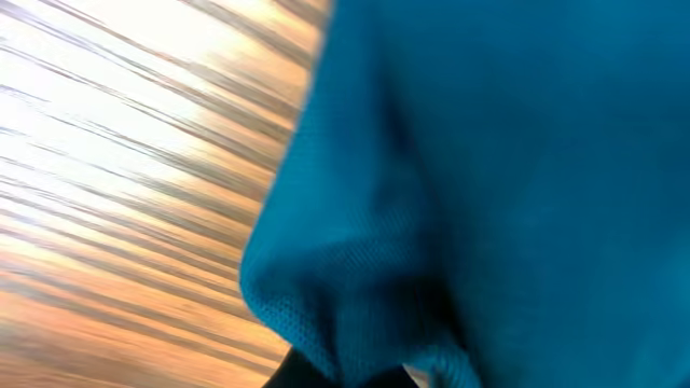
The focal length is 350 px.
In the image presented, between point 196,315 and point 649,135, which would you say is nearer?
point 649,135

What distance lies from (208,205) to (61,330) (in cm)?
7.1

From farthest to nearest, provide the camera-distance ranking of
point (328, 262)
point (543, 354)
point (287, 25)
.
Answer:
point (543, 354) → point (328, 262) → point (287, 25)

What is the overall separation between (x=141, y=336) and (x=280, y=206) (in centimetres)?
6.8

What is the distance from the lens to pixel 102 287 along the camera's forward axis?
0.096 metres

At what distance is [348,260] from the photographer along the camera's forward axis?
86 millimetres

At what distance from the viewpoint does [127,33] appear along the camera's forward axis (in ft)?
0.203

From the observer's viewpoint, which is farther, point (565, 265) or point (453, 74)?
point (565, 265)

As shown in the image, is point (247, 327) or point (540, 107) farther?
point (247, 327)

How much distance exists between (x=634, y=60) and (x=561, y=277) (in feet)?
0.181

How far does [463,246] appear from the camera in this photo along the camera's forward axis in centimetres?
9.1

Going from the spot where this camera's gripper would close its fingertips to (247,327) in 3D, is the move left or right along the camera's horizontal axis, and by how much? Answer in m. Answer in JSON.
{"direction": "left", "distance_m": 0.028}

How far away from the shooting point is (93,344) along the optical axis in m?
0.109

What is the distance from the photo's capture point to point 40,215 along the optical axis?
84mm

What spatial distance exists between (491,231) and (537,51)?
0.140 feet

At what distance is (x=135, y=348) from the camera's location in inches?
4.32

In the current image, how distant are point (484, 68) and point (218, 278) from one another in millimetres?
82

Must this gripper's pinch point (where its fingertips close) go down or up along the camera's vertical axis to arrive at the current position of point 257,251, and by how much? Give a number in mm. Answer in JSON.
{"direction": "up", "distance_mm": 19}

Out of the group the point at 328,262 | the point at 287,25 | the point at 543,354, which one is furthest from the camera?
the point at 543,354

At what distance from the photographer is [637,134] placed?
7.5 centimetres

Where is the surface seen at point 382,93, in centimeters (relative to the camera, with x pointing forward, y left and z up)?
(7.1, -0.8, 2.1)

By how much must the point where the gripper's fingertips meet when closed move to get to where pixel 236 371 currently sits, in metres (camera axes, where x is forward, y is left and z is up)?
(0.020, 0.035, -0.025)

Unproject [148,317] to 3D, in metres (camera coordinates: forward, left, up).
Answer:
(0.102, 0.058, -0.036)

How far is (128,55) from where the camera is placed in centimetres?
6.4

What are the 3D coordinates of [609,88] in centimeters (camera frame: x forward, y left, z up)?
(7.1, -5.4, 2.2)

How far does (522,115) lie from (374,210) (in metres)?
0.038

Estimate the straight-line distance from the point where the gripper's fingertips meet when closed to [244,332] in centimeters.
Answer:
3.2
